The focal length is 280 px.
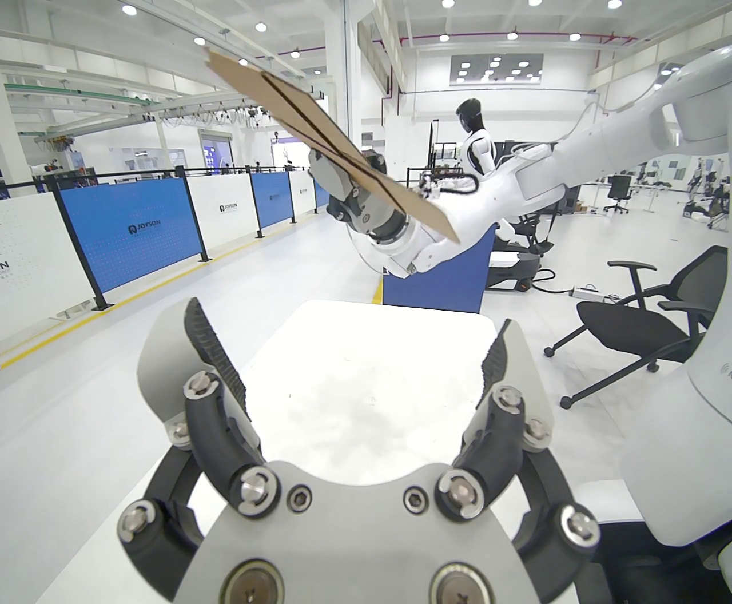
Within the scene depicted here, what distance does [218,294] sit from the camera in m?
2.66

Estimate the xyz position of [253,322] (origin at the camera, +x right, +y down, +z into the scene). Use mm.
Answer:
(-831, 101, 2196)

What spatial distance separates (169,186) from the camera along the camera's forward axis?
3.03 meters

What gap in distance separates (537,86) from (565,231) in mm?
3241

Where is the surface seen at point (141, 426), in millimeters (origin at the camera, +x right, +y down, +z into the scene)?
(-1053, 570, 1285)

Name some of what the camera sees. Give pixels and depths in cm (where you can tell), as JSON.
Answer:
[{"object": "pale floor", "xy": [273, 258], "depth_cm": 366.7}, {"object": "white counter", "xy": [355, 394], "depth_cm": 55.1}, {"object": "black office chair", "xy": [639, 327], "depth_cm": 119.4}, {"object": "flattened brown cardboard carton", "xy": [319, 131]}]

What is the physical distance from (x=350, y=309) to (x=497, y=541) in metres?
0.82

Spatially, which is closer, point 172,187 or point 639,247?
point 172,187

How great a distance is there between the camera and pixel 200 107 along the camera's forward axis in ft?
16.60

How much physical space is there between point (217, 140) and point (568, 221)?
7111 mm

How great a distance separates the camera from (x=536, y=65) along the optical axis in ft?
16.34

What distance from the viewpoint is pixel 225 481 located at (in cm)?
6.4

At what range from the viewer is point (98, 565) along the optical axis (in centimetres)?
28.9

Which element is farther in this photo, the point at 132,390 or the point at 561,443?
the point at 132,390

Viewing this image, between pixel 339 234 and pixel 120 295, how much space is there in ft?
10.37

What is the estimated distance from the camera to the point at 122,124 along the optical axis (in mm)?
4608

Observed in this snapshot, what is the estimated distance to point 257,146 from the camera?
5.68 metres

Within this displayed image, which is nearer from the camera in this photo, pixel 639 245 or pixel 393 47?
pixel 639 245
